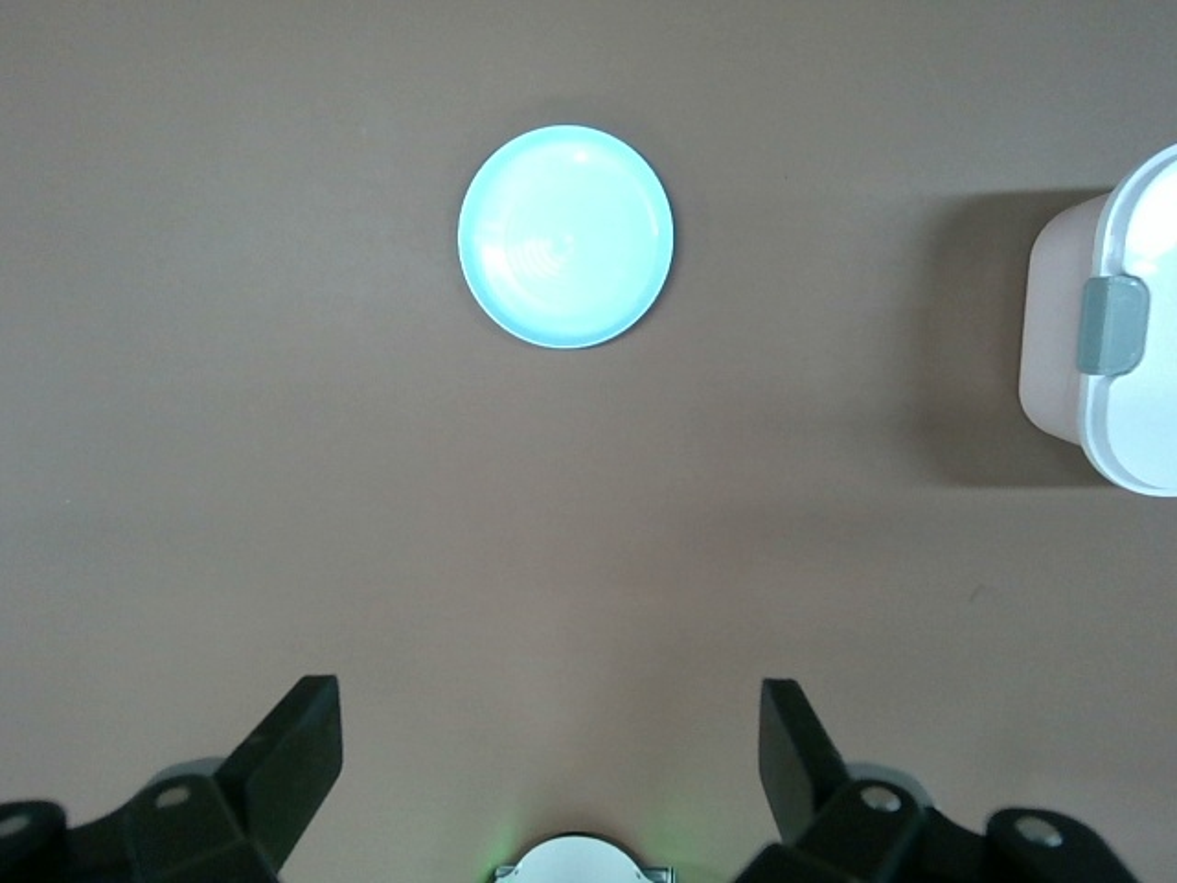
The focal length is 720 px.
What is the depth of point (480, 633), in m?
0.703
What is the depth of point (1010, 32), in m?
0.584
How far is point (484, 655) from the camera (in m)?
0.707
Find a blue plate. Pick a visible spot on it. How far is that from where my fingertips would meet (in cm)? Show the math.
Where the fingertips would meet: pixel (549, 718), depth: about 16.4 cm
Blue plate: pixel (565, 225), depth: about 62.2 cm
Ahead = object depth - fingertip depth = 62.2 - 16.4 = 45.8 cm
Right of the fingertips: about -1.5 cm
Down from the fingertips: about -25.8 cm
Distance = sqrt(ahead^2 + right^2 + down^2) = sqrt(45.8^2 + (-1.5)^2 + (-25.8)^2) = 52.6 cm
